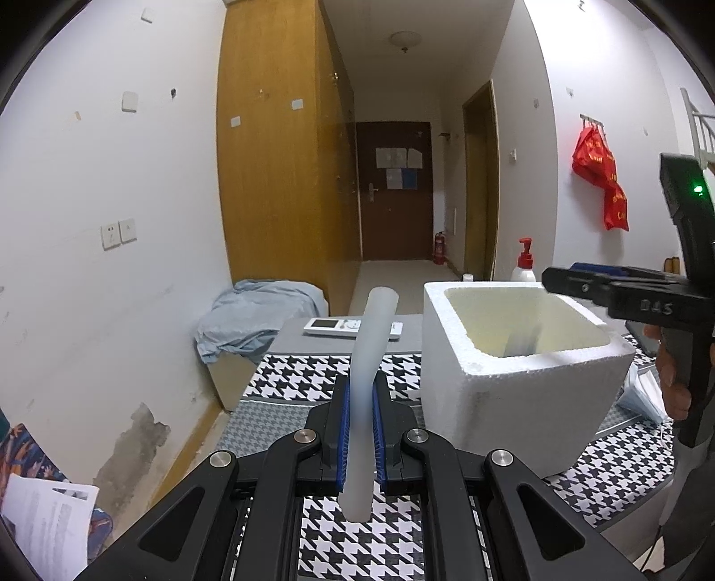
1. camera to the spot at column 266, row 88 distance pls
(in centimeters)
Looks like 105.5 centimeters.
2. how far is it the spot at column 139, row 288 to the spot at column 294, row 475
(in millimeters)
Around 1094 millimeters.
